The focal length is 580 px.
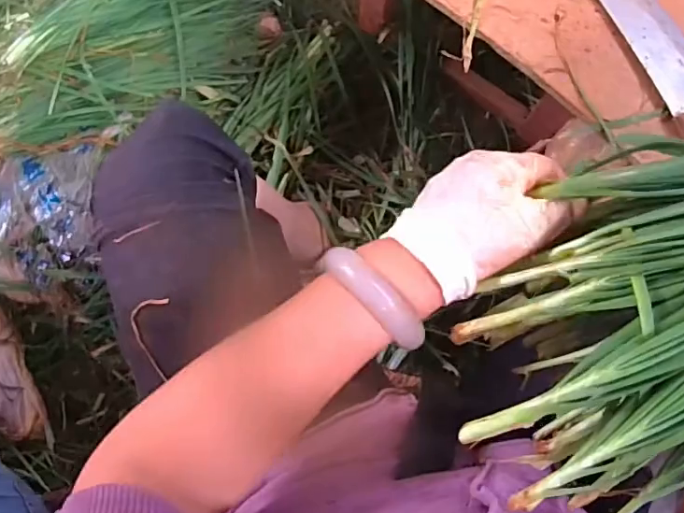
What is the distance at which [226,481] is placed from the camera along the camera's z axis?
27.8 centimetres

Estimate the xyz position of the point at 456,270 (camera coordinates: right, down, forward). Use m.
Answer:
(0.064, 0.008, 0.317)

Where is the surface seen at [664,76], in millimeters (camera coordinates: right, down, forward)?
(306, -165, 463)

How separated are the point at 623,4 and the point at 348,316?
16.51 inches

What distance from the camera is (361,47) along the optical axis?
799mm

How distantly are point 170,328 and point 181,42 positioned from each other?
1.597ft

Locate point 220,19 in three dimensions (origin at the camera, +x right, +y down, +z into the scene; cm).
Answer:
(-17.2, -33.7, 75.9)

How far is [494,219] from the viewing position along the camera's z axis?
1.019ft

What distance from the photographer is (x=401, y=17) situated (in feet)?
2.516

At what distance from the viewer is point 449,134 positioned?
827 millimetres

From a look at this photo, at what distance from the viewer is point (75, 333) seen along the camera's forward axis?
803 millimetres

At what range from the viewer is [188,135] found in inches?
17.54

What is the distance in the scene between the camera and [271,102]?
0.765m

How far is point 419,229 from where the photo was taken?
1.074 ft
